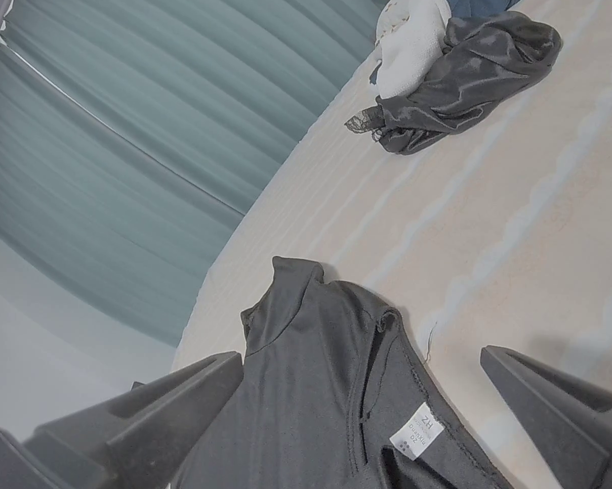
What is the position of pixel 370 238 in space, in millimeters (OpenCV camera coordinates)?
(66, -6, 263)

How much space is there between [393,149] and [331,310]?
20.2 centimetres

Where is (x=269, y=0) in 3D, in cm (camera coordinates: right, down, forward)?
(-25.5, -128.8, 107.8)

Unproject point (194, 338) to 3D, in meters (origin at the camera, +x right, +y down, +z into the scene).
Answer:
(-0.412, 0.343, 0.927)

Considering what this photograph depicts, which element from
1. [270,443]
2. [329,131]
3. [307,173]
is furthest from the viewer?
[329,131]

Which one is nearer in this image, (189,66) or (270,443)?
(270,443)

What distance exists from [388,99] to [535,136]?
179 mm

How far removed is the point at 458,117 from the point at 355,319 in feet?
0.700

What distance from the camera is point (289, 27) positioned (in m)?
1.172

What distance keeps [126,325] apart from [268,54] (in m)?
2.533

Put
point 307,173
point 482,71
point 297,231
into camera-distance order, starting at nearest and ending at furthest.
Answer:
point 482,71, point 297,231, point 307,173

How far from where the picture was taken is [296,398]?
0.745ft

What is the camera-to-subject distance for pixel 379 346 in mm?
178

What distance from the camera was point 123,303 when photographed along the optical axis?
6.851 feet

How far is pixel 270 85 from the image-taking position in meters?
1.336

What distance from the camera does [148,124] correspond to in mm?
1392

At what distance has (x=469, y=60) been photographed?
0.179 meters

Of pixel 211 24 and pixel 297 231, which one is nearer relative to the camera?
pixel 297 231

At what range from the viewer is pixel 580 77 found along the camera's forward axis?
0.107 m

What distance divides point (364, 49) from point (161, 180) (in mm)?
1466

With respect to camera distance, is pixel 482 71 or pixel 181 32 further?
pixel 181 32

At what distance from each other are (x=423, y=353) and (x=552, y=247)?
10.0 cm

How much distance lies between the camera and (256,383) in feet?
1.016
